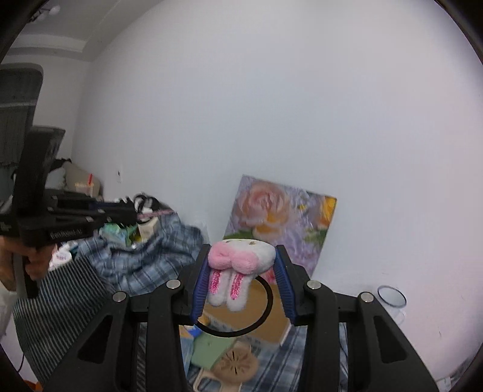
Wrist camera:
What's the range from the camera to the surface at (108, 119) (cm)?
102.4 cm

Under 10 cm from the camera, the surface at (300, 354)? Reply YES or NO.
NO

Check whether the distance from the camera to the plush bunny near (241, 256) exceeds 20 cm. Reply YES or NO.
NO

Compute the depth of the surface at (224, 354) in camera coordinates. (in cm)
24.1 cm

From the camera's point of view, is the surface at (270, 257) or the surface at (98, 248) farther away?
the surface at (98, 248)

